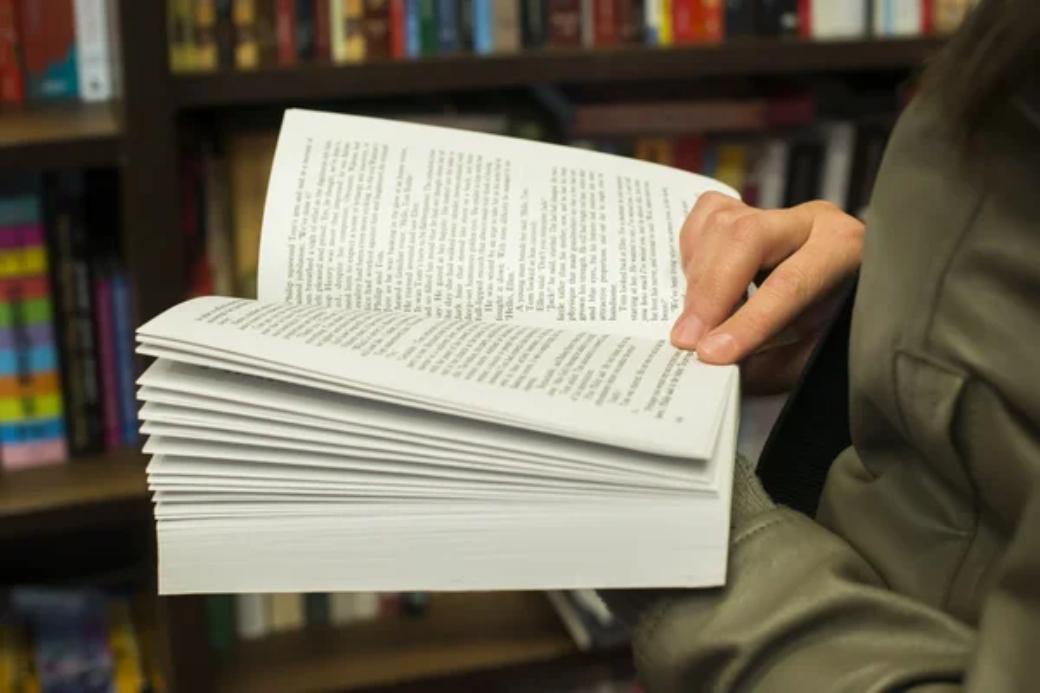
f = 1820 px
1. Would you say point column 978, row 272 is behind point column 435, row 257, depth-wise, from the camera's view? (yes/no)
no
2. Would you say the book page at column 467, row 369 is behind point column 571, row 174, depth-wise, from the camera's view? (yes/no)
no
3. What is the depth value of point column 877, row 473? In m, please. Use a full sentence.
The image puts point column 877, row 473 at a depth of 0.594m.
4. Give the 3D distance separating the book page at column 467, row 369 and point column 877, row 473. In m, please. Use a full sentence.
The distance of the book page at column 467, row 369 from point column 877, row 473 is about 0.138m.
5. Measure the straight-line distance from point column 978, row 272 to point column 435, row 257. In m, please. Use a full sentence.
The distance of point column 978, row 272 from point column 435, row 257 is about 0.211m.
